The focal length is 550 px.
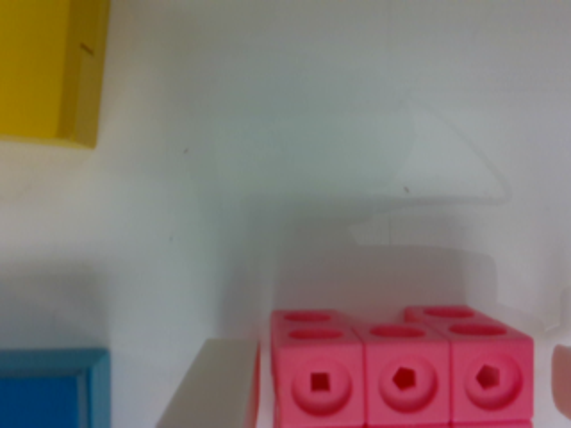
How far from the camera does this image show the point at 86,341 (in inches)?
6.11

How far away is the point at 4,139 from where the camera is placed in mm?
145

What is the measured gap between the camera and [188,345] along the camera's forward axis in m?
0.157

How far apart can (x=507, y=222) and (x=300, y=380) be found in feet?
0.274

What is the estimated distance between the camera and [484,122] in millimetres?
160

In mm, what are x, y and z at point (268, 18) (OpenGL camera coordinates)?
(-5, 55, -156)

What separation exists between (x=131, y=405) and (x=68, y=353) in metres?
0.023

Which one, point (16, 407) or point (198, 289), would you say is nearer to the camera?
point (16, 407)

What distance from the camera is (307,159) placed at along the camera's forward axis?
0.157 meters

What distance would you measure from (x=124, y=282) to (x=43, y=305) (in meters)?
0.023

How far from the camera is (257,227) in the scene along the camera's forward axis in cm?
15.7

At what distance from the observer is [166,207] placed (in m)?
0.156

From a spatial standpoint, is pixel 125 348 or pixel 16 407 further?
pixel 125 348

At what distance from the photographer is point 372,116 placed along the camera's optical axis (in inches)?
6.22

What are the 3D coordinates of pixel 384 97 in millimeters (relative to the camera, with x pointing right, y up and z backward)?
(28, 33, -158)

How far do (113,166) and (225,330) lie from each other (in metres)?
0.056

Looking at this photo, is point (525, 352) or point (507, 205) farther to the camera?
point (507, 205)

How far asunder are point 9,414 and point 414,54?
0.461ft

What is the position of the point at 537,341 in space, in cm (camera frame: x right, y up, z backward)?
(7.4, -3.8, -16.2)

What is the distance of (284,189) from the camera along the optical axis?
15.7 cm

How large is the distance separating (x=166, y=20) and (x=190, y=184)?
0.152ft
